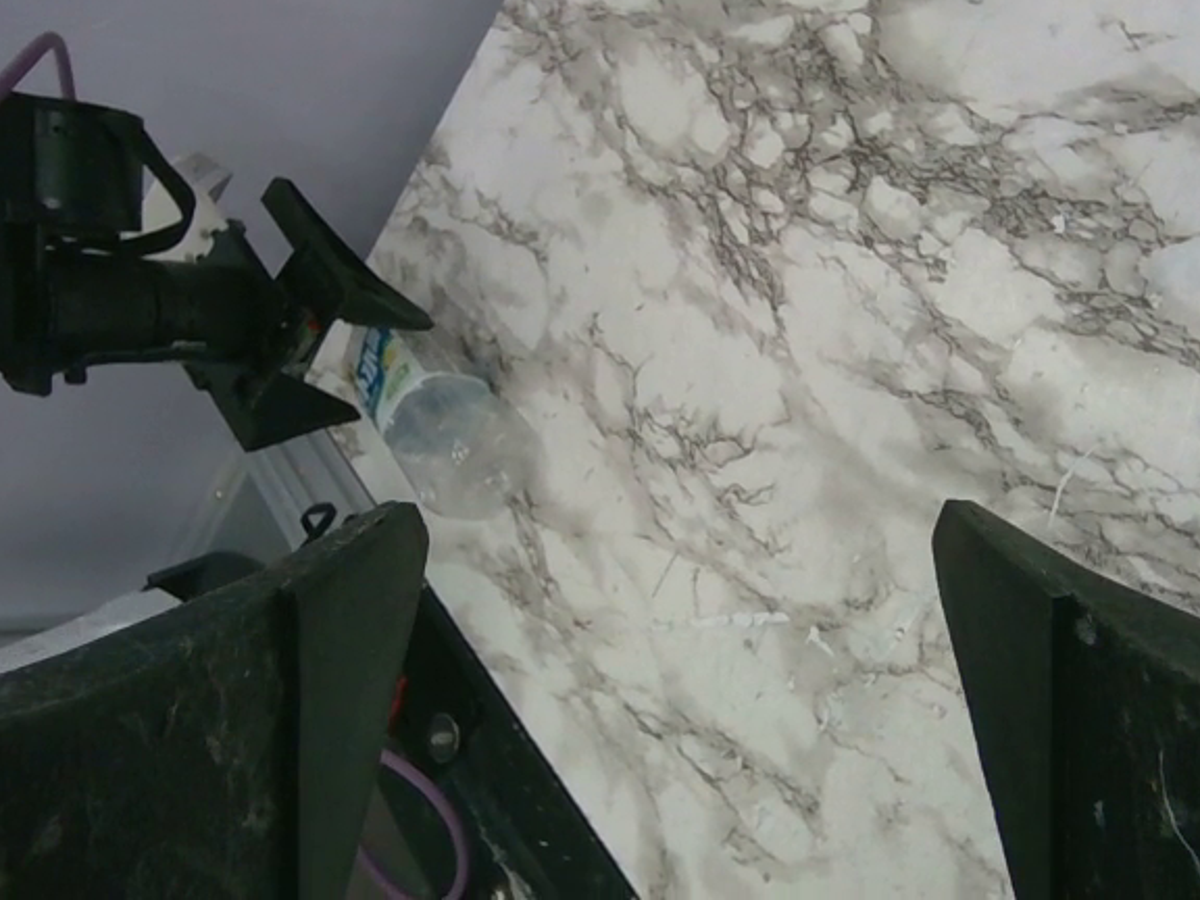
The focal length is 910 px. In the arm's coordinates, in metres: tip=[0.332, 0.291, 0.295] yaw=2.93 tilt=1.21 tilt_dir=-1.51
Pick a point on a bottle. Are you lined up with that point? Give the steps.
Bottle: at (459, 436)
Where the gripper would land if lowered straight down: (1088, 584)
Offset right in the picture: about -0.348 m
Offset up in the picture: about 0.101 m
Picture right, in the arm's axes = (cos(yaw), sin(yaw)) = (cos(2.93), sin(2.93)) = (-0.978, 0.210)
Picture up, in the arm's axes = (-sin(yaw), cos(yaw)) = (-0.210, -0.978)
Move = offset right * picture right + offset up * picture up = -0.348 * (-0.978, 0.210) + 0.101 * (-0.210, -0.978) = (0.319, -0.172) m
Target = tip + move = (0.332, 0.291) + (0.319, -0.172) = (0.651, 0.119) m
Distance to move = sqrt(0.319^2 + (-0.172)^2) = 0.362 m
Lined up (within 0.02 m)? 0.362 >= 0.02, so no
